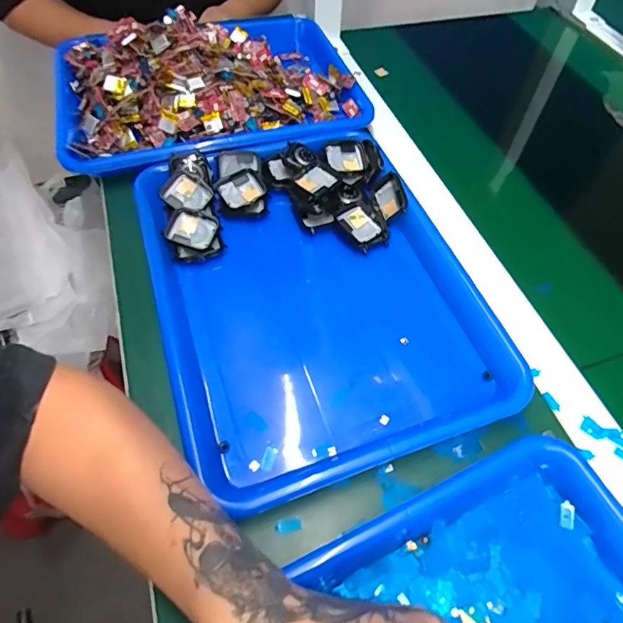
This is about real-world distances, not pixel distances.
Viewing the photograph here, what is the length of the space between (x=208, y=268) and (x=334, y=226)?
124 millimetres

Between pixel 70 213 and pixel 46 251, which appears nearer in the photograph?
pixel 46 251

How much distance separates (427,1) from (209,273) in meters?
1.26

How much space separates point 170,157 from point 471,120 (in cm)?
66.7

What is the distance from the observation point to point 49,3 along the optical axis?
31.54 inches

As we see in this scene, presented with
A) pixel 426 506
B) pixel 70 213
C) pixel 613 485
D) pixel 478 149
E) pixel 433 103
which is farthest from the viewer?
pixel 478 149

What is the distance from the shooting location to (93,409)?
0.975ft

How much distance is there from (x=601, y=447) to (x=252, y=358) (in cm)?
27.3

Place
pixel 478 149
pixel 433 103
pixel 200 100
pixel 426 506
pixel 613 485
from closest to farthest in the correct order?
pixel 426 506, pixel 613 485, pixel 200 100, pixel 433 103, pixel 478 149

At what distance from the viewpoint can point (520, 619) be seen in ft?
0.95

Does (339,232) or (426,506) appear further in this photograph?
(339,232)

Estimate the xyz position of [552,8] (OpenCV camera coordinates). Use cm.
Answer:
(39.7, -49.8, 74.6)

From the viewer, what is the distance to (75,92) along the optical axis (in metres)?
0.54

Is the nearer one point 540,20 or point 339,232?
point 339,232

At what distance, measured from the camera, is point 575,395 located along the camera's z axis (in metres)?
0.37

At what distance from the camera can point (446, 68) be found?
801 millimetres

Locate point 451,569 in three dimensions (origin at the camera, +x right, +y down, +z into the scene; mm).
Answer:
(86, 157, 302)

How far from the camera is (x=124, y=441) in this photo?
281 mm

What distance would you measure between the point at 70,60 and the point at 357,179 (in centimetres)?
36.9

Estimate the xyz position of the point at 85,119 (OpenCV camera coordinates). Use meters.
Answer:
(-0.241, -0.206, 0.507)

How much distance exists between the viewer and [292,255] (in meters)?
0.45

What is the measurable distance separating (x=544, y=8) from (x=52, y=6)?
833 millimetres

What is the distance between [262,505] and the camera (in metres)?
0.30
